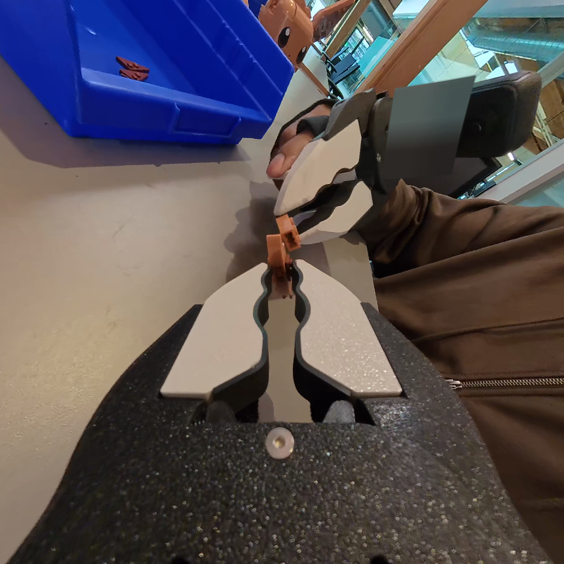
Q1. does the grey table seen at x=107, y=244 sit further than 28 centimeters away from the lens
A1. no

Q2. does the blue bin seen at x=158, y=100 sit further than 7 centimeters away from the lens
A2. yes

Q3. does the point at x=124, y=268 sit further than 9 centimeters away from the lens
A3. yes

Q4. does the point at x=221, y=65 sit further than 14 centimeters away from the lens
A4. yes

Q5. does the point at x=529, y=59 sit further than 200 centimeters away from the lens
A5. yes

Q6. does the point at x=341, y=9 sit further than 20 centimeters away from the lens
A6. yes

Q7. Need depth of the point at x=294, y=543 from the camera. (Unit: centimeters)
A7. about 3.8 centimeters

Q8. How far into the scene is the point at x=366, y=13, counting from the camera, in centimeters?
A8. about 459.0 centimeters

